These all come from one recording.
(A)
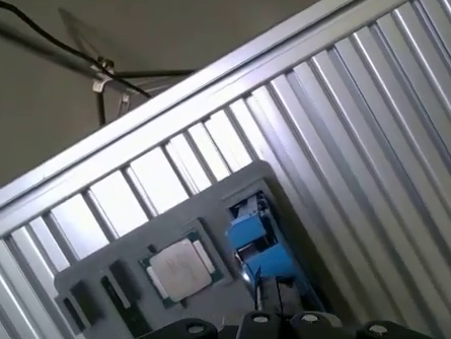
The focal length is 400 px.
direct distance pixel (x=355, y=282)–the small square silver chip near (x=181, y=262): 6 in.
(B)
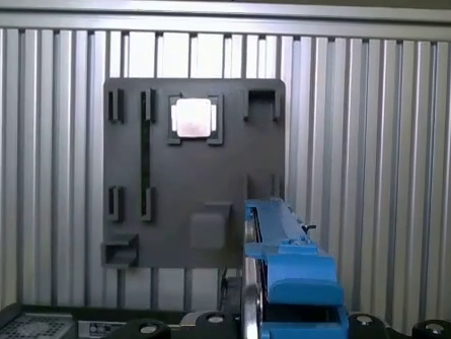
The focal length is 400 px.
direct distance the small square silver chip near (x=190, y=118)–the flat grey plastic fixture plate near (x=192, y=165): 2 in.
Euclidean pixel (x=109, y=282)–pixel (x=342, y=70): 14 in.
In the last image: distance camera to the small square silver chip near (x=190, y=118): 17 in.
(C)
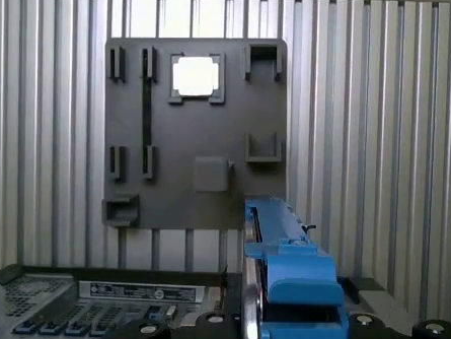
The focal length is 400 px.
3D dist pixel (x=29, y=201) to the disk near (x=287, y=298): 17 in.
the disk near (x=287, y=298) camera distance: 4 in.
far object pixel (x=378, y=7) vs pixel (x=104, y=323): Pixel (x=378, y=7).
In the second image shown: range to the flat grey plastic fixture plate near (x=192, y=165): 18 in.
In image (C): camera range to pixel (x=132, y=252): 18 in.
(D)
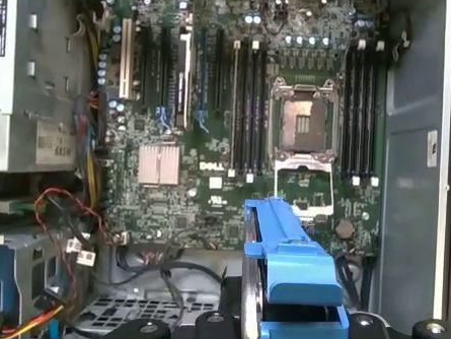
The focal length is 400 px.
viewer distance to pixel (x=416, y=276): 13 in.
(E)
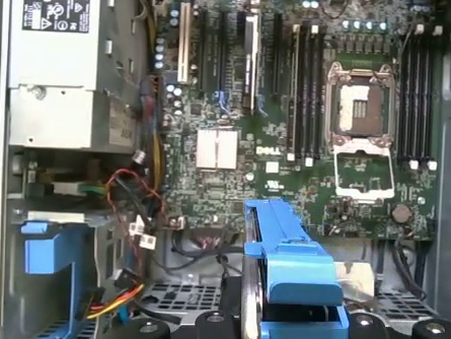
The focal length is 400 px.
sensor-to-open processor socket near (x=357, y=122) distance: 17 in.
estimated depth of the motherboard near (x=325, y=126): 17 in.
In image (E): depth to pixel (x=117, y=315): 14 in.
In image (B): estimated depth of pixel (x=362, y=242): 18 in.
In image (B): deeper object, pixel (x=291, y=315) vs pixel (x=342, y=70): Pixel (x=342, y=70).
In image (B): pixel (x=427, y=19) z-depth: 18 in.
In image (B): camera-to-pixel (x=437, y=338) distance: 4 in.
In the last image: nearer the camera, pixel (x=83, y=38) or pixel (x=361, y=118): Pixel (x=83, y=38).
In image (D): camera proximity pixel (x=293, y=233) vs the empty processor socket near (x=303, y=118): Pixel (x=293, y=233).
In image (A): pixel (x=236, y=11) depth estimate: 44 in.
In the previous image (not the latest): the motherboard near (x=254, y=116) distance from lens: 17 in.
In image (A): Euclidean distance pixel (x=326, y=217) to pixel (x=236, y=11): 36 in.
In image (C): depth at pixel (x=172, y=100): 18 in.
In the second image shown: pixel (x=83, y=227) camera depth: 19 in.
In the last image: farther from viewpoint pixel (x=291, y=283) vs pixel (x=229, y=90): Pixel (x=229, y=90).
